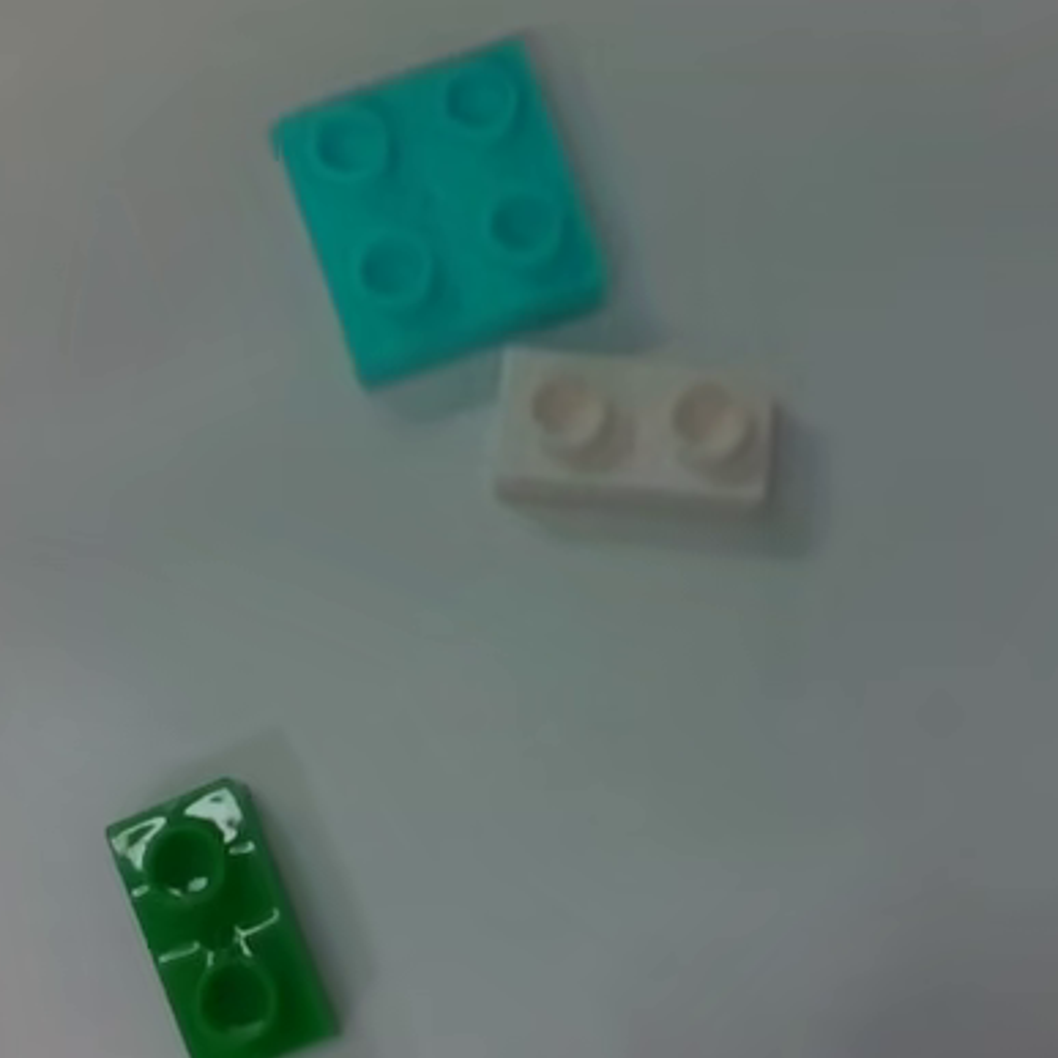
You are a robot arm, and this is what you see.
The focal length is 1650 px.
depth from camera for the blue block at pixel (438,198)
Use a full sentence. From the lens, the blue block at pixel (438,198) is about 197 mm away.
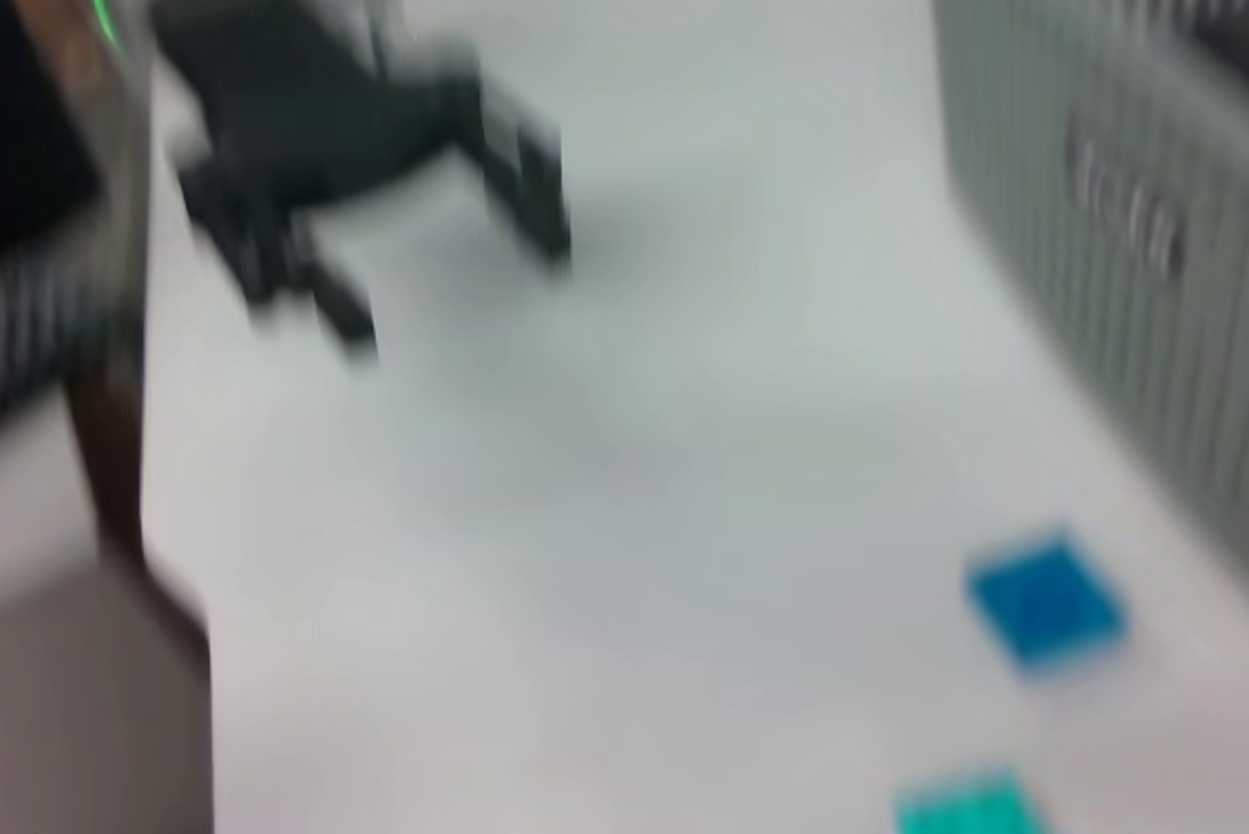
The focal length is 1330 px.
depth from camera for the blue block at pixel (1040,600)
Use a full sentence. From the lens, the blue block at pixel (1040,600) is about 371 mm away.
